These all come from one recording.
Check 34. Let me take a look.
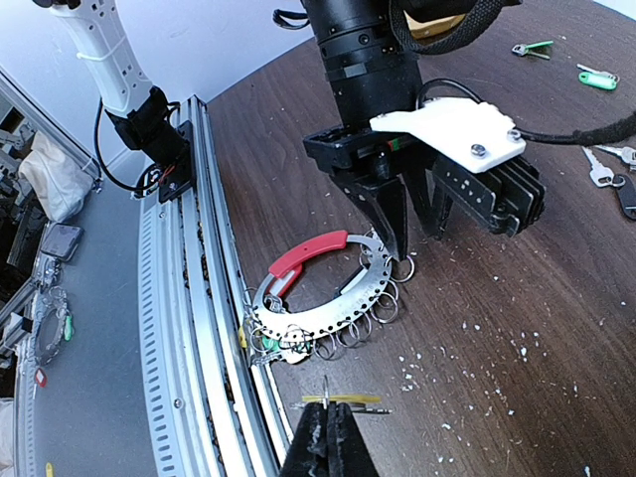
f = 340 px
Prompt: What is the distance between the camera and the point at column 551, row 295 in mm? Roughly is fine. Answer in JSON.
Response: {"value_mm": 211}

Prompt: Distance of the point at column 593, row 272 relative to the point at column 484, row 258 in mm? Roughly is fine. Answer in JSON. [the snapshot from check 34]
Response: {"value_mm": 94}

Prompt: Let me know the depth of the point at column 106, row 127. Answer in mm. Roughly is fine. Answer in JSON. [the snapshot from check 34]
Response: {"value_mm": 620}

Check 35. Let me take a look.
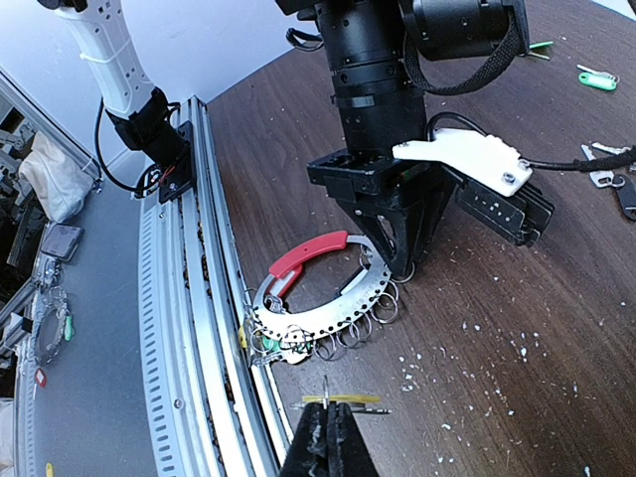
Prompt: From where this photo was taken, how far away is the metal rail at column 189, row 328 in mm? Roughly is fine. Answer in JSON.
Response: {"value_mm": 334}

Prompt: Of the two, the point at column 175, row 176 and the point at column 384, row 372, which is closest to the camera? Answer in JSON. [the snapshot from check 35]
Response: {"value": "point at column 384, row 372"}

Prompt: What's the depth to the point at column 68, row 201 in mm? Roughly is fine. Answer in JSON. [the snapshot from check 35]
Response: {"value_mm": 583}

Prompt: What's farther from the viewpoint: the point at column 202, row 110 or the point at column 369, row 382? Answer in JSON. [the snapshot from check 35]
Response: {"value": "point at column 202, row 110"}

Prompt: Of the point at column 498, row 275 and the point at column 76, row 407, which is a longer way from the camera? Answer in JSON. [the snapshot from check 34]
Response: {"value": "point at column 76, row 407"}

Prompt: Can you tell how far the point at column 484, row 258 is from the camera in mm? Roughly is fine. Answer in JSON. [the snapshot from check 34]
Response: {"value_mm": 249}

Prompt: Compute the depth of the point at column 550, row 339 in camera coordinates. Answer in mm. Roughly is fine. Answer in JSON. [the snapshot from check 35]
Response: {"value_mm": 197}

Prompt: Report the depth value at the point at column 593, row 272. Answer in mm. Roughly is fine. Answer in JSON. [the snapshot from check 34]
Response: {"value_mm": 202}

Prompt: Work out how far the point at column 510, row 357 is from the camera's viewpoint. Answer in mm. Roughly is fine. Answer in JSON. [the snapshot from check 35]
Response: {"value_mm": 204}

